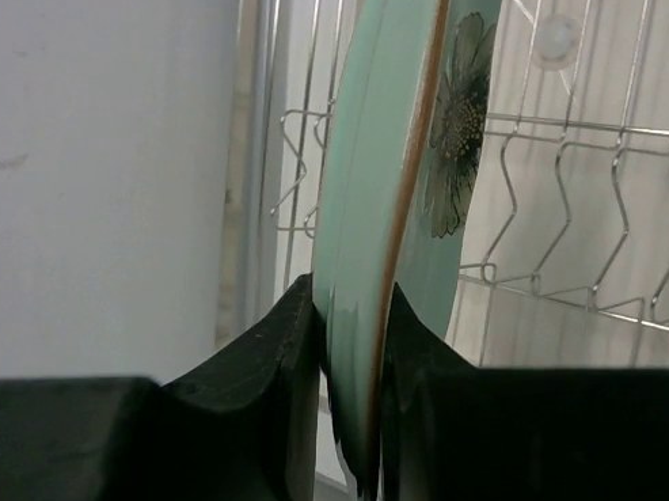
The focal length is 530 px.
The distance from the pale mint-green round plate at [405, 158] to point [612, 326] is 29.4cm.
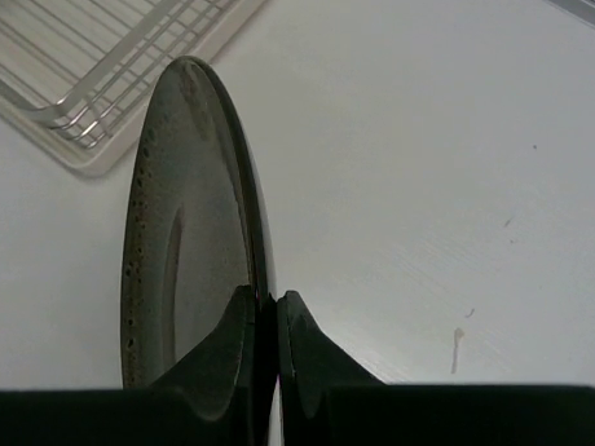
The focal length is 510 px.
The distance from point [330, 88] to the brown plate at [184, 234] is 26.0cm.
